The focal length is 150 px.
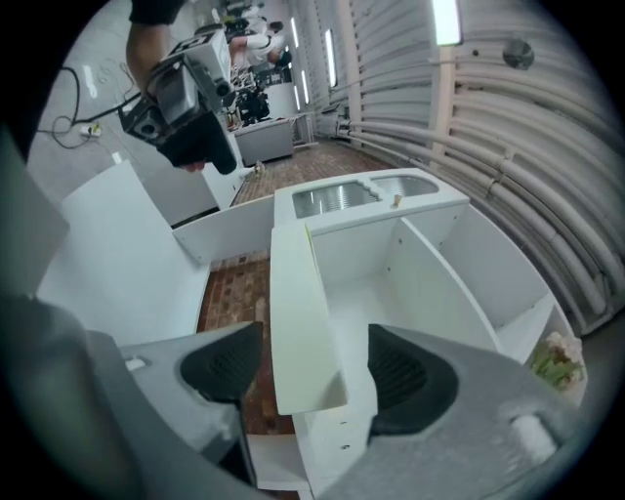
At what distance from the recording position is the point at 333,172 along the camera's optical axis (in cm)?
148.6

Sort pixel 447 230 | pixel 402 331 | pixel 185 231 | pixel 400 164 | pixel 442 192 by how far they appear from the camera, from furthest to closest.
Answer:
pixel 400 164 > pixel 185 231 > pixel 447 230 > pixel 442 192 > pixel 402 331

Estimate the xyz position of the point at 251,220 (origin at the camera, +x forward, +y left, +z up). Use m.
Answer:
(0.582, 0.259, 0.127)

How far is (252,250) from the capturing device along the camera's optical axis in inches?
27.62

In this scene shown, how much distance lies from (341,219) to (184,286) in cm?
71.9

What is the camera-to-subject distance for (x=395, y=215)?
1.119 ft

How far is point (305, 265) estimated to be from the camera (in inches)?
7.30

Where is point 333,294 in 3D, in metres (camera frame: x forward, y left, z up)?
(0.484, -0.068, -0.149)

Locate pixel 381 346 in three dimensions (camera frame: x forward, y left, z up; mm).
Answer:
(66, -36, -51)

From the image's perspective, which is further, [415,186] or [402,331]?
[415,186]

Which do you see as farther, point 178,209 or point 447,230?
point 178,209

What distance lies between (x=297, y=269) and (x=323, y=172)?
1.62 meters

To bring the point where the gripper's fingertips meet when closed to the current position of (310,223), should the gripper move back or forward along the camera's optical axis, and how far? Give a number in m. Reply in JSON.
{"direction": "forward", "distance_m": 0.240}

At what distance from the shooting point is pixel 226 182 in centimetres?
120.8

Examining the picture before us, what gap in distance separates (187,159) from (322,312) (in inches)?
9.73

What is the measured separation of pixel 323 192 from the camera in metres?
0.47

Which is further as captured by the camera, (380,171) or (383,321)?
(380,171)

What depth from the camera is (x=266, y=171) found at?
191.0 cm

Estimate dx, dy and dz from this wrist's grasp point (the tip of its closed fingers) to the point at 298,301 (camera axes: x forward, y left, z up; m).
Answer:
(0.047, 0.009, -0.002)

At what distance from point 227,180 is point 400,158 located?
6.053 feet

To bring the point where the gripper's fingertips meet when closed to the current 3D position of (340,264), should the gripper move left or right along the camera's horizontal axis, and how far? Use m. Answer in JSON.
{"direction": "right", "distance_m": 0.086}

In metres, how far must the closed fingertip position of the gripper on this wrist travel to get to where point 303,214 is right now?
0.32

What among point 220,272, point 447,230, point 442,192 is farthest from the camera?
point 220,272

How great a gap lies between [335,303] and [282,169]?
194.4 centimetres

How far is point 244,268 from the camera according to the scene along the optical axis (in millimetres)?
729

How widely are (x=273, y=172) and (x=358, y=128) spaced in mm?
1520

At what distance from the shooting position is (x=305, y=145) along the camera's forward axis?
2.56 metres
